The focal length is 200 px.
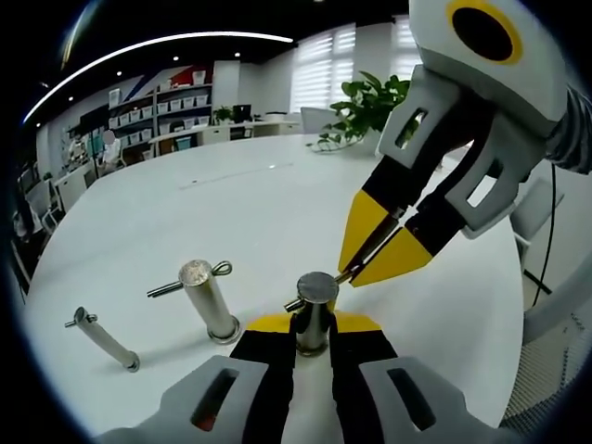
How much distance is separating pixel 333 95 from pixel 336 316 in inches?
139.54

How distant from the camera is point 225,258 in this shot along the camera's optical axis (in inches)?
7.67

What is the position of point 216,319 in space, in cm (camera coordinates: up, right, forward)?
(-5.9, -5.0, 10.4)

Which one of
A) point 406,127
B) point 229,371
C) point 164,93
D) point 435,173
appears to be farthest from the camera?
point 164,93

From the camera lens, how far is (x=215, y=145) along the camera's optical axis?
2.759 feet

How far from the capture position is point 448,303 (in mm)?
137

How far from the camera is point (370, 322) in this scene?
0.084 metres

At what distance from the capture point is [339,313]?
0.322 ft

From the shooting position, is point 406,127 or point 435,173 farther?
point 435,173

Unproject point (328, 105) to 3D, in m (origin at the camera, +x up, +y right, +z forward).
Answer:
(2.023, 0.537, 2.936)

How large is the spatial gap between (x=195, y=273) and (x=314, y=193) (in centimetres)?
28.0

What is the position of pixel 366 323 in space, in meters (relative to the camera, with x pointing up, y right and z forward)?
(-0.050, 0.034, 0.084)

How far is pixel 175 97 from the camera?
328.9 cm

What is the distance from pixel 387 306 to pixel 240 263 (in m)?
0.144

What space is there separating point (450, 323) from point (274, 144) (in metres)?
0.866

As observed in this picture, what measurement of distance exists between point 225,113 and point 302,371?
336.8 centimetres

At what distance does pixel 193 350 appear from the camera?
0.106 metres

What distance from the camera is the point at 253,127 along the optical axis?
3.449 metres

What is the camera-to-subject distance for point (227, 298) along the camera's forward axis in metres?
0.152

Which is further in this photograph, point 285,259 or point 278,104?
point 278,104

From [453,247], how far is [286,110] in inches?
178.01

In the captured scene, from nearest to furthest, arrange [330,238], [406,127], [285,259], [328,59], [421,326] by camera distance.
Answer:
[406,127], [421,326], [285,259], [330,238], [328,59]
